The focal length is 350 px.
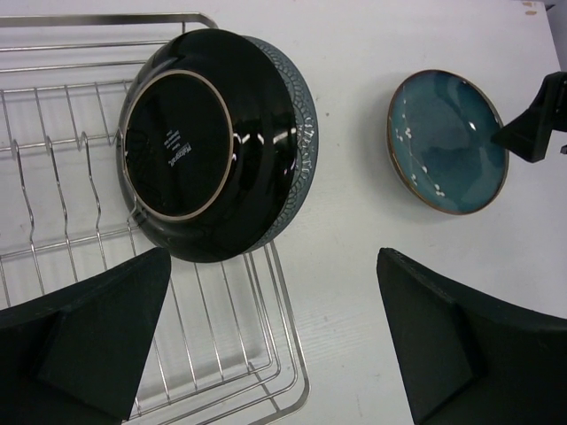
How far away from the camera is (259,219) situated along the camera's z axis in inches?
11.35

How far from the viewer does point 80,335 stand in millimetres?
86

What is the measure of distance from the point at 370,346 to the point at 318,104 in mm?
341

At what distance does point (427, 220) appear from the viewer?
0.52m

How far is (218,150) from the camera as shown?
275mm

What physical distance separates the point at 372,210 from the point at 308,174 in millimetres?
236

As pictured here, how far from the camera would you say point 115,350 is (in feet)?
0.34

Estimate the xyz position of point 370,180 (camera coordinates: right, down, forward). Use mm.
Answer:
(122, -53, 498)

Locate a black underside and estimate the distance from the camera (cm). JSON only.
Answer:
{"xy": [205, 146], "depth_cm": 28.2}

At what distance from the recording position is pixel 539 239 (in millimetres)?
579

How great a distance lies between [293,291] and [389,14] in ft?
1.53

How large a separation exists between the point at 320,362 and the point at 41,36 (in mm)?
513

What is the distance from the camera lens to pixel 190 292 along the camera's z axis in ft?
1.32

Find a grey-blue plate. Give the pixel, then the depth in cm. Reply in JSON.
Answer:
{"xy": [303, 133], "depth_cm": 27.3}

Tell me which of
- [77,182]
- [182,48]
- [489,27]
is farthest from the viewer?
[489,27]

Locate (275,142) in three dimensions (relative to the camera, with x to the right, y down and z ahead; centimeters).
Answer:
(-0.8, -5.8, 26.8)

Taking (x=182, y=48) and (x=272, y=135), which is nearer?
(x=272, y=135)

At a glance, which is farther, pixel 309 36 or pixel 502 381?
pixel 309 36

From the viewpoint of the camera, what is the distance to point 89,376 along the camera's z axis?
0.296 ft
